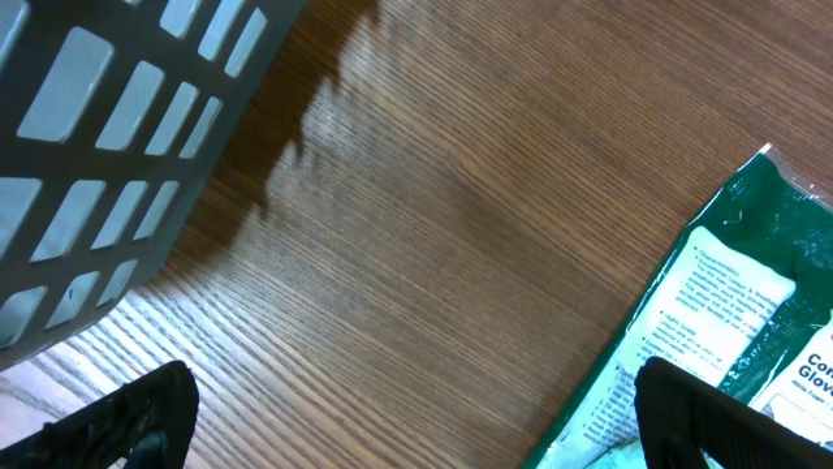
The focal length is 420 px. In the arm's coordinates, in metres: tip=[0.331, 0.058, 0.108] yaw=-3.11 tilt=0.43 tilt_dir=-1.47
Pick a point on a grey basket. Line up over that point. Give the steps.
Grey basket: at (132, 73)
Going straight down, the gripper lands at: (424, 295)
Error right in the image ~ -0.086 m
Error up in the image ~ 0.080 m
Image right, in the arm's axes = (cos(yaw), sin(yaw)) = (cos(-3.11), sin(-3.11)) = (-1.000, -0.032)
Image up, in the arm's axes = (-sin(yaw), cos(yaw)) = (0.032, -1.000)
Move = error right * image right + error up * image up = -0.086 * (-1.000, -0.032) + 0.080 * (0.032, -1.000) = (0.089, -0.077) m
Goal = tip + move = (0.331, 0.058) + (0.089, -0.077) = (0.420, -0.019) m
Distance to move = sqrt(0.089**2 + (-0.077)**2) = 0.118 m
Lined up already (within 0.02 m)? 0.118 >= 0.02, so no
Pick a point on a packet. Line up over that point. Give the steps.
Packet: at (730, 314)
Going straight down, the gripper lands at: (424, 295)
Error right in the image ~ 0.144 m
Error up in the image ~ -0.006 m
Image right, in the arm's axes = (cos(yaw), sin(yaw)) = (cos(-3.11), sin(-3.11)) = (-1.000, -0.032)
Image up, in the arm's axes = (-sin(yaw), cos(yaw)) = (0.032, -1.000)
Move = error right * image right + error up * image up = 0.144 * (-1.000, -0.032) + (-0.006) * (0.032, -1.000) = (-0.144, 0.001) m
Goal = tip + move = (0.331, 0.058) + (-0.144, 0.001) = (0.187, 0.059) m
Distance to move = sqrt((-0.144)**2 + 0.001**2) = 0.144 m
Lined up already (within 0.02 m)? 0.144 >= 0.02, so no
